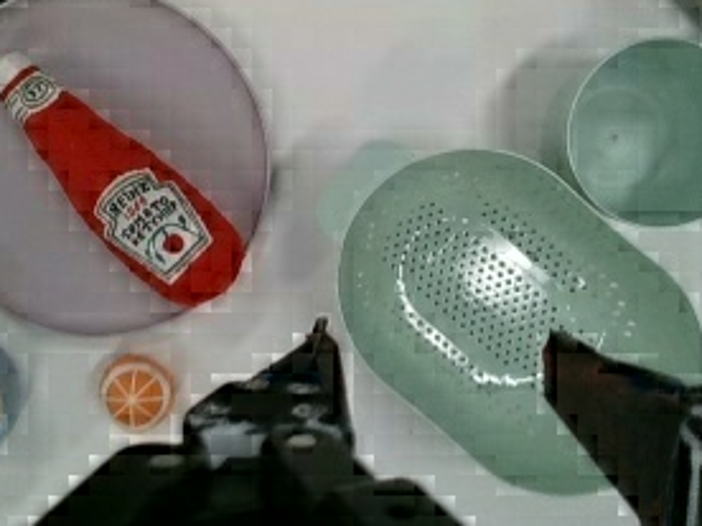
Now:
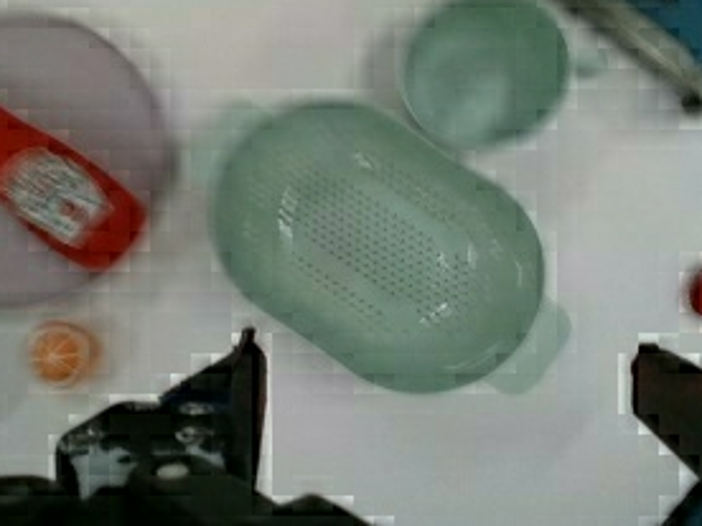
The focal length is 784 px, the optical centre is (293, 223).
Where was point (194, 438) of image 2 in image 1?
on the gripper
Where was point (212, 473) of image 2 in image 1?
on the gripper
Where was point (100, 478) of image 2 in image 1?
on the gripper
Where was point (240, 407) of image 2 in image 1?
on the gripper
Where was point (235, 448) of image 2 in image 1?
on the gripper
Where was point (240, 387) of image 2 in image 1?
on the gripper
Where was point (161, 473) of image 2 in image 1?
on the gripper
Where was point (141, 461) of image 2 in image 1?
on the gripper
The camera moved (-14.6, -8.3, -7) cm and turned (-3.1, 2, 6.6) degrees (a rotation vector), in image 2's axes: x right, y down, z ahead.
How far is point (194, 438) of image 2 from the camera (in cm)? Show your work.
Match in image 1: it moves with the camera, so can't triangulate
Depth by eye ~ 11.4 cm
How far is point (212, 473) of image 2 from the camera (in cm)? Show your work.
Match in image 1: it moves with the camera, so can't triangulate
Depth by eye ~ 10.2 cm
